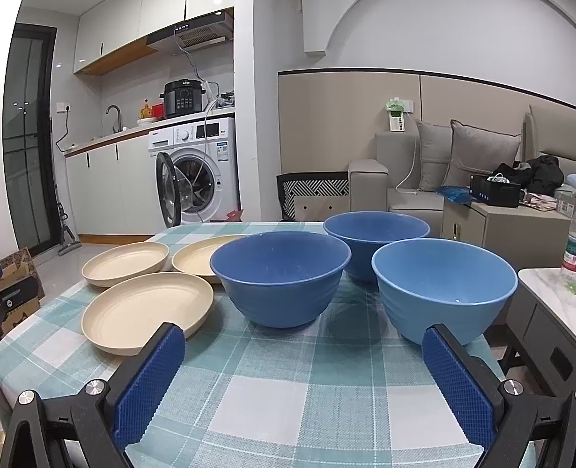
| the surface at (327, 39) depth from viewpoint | 174 centimeters |
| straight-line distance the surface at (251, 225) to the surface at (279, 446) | 64 centimeters |
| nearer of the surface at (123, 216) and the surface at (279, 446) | the surface at (279, 446) |
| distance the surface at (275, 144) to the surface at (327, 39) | 91 centimeters |
